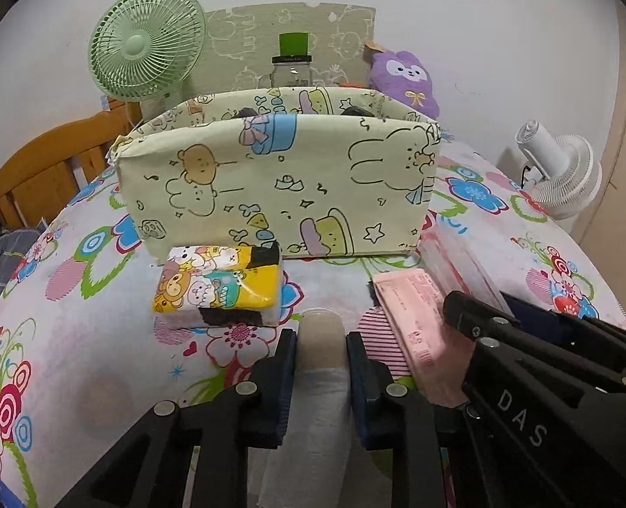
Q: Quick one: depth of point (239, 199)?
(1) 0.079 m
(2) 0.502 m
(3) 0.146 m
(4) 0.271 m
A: 3
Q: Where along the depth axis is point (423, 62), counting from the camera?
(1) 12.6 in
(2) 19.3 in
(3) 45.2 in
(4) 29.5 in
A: 2
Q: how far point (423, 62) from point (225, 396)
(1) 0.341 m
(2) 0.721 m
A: 2
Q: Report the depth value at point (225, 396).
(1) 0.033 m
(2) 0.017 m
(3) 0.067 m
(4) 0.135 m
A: 3
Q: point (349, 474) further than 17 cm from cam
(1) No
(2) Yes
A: 1
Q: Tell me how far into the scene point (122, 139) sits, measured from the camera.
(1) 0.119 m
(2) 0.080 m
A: 1
